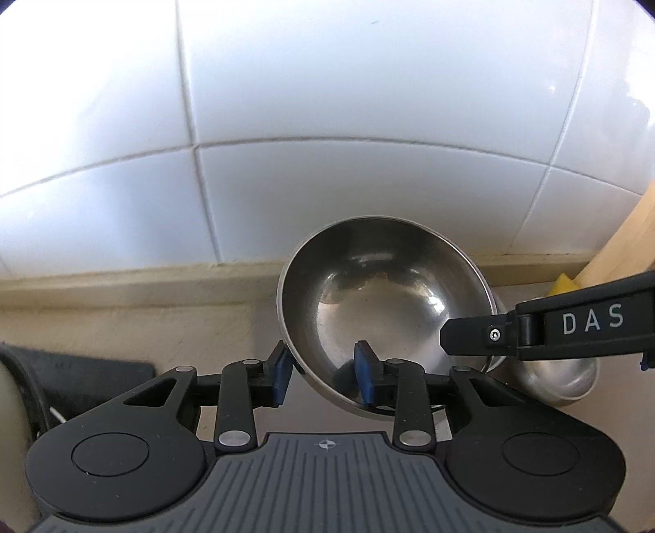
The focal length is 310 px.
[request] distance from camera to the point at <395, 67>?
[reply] It's 16.6 cm away.
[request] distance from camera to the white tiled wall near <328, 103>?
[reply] It's 18.3 cm away.
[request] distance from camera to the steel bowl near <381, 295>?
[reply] It's 17.5 cm away.
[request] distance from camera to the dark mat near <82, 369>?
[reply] It's 22.9 cm away.
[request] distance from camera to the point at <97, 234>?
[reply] It's 23.2 cm away.
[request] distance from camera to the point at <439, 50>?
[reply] It's 15.5 cm away.
